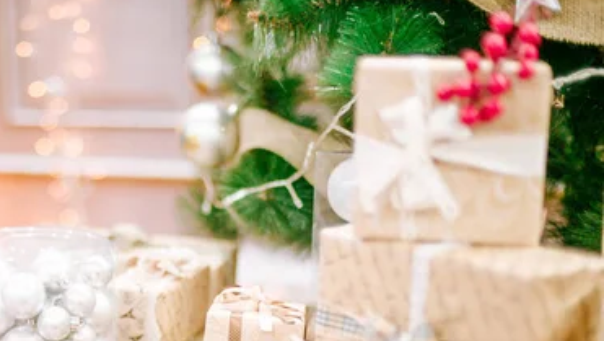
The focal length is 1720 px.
<question>0.37 feet wide hole, the silver ornament ball at (210, 132) pass or not
True or false?</question>
<answer>true</answer>
<question>Is the pile of silver baubles nearer the camera than the silver ornament ball at (210, 132), or is it the reverse?</question>
<answer>the pile of silver baubles</answer>
